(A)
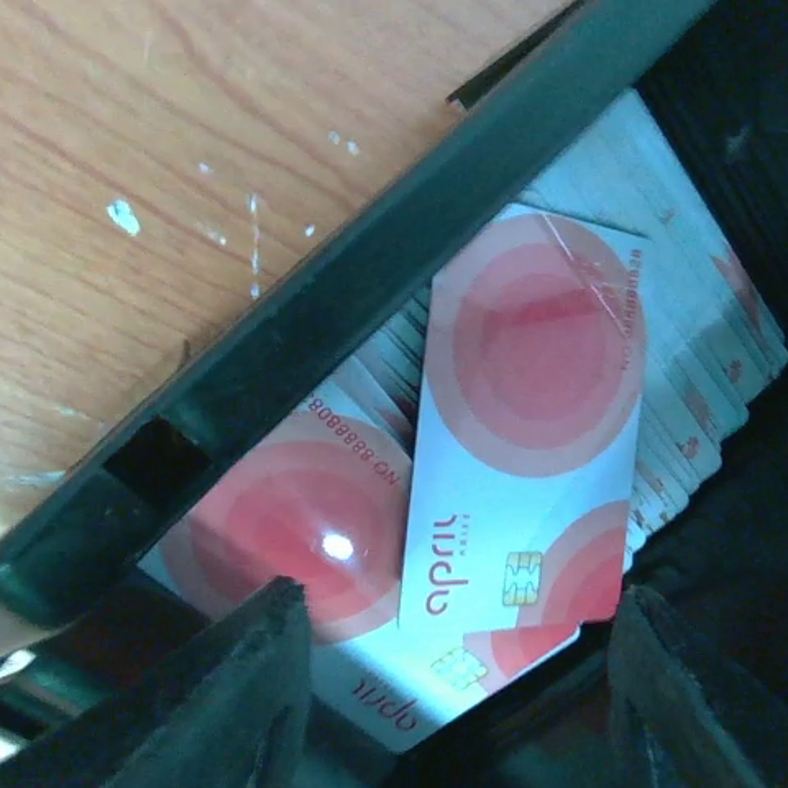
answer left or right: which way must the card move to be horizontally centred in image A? Left
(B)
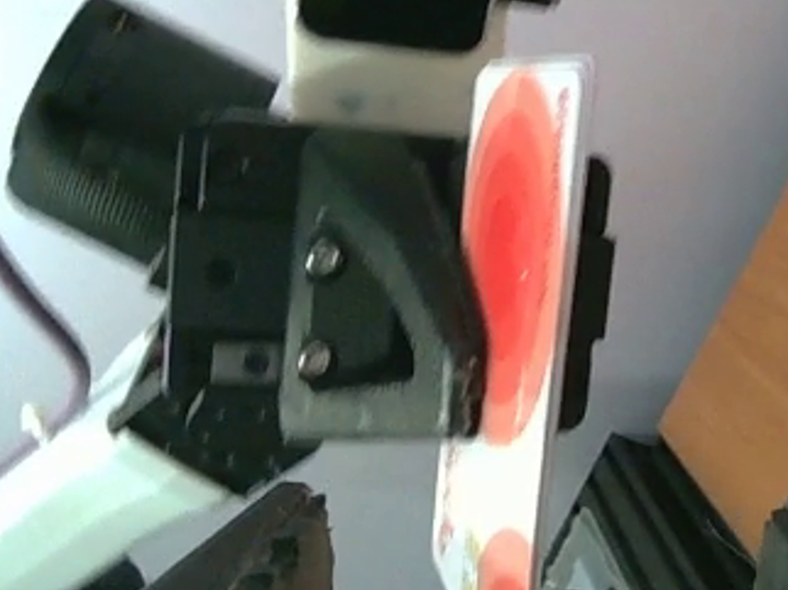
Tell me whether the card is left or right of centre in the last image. Right
